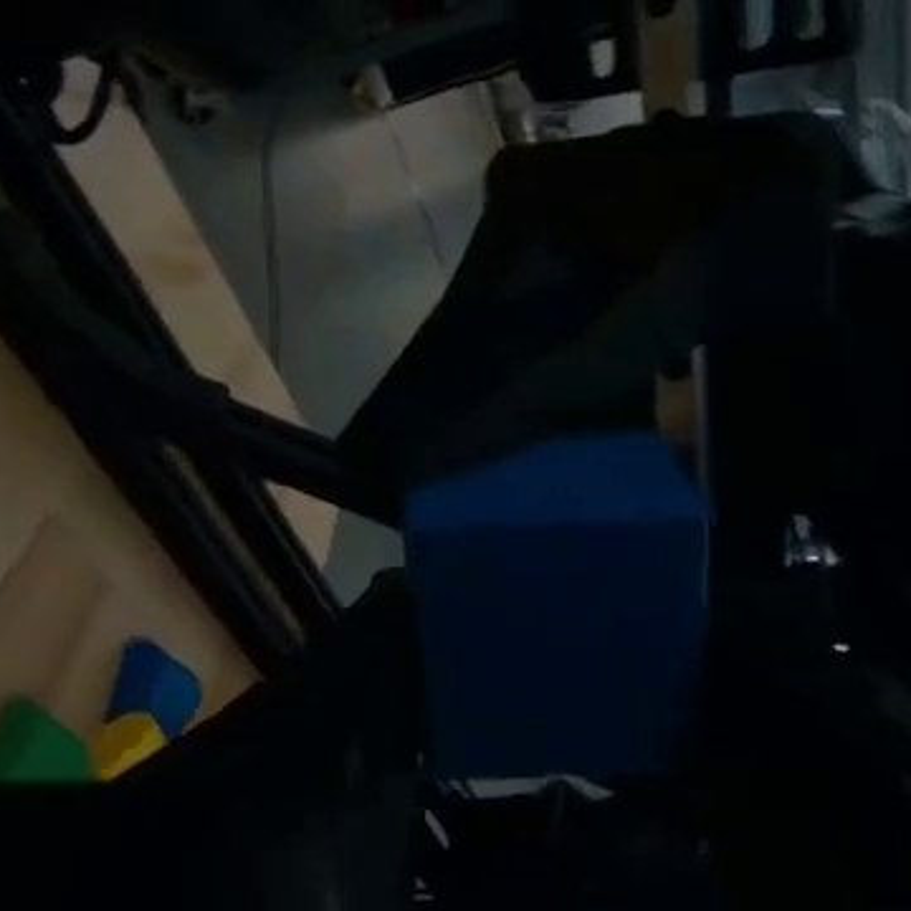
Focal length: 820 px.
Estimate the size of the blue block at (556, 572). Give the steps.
Actual span: about 3.7 cm
Endpoints: (556, 444), (556, 770)
Span in pixels = 770 - 444 = 326 px
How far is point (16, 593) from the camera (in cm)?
30.0
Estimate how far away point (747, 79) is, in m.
0.144
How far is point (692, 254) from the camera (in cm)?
12.1
